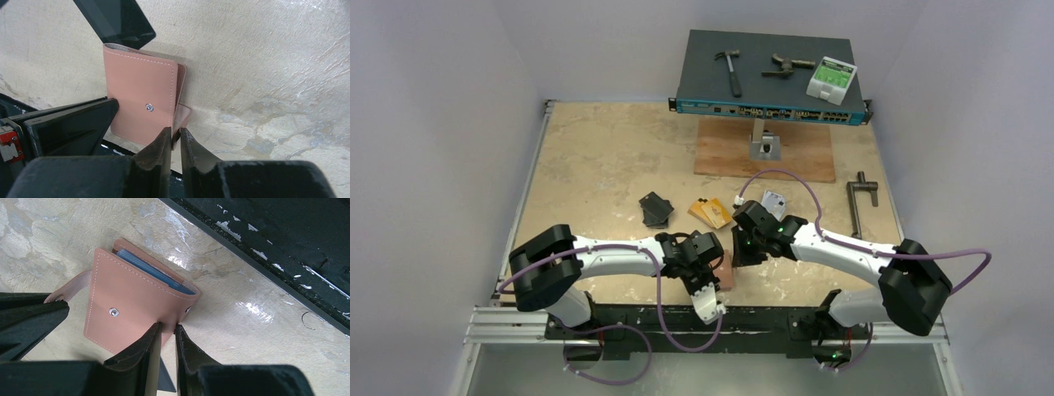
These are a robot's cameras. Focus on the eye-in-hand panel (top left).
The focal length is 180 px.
Compute the distance from the fingertips to the card holder @ (140, 95). Answer in a sentence. From the fingertips, the distance to the card holder @ (140, 95) comes to 5.1 cm.
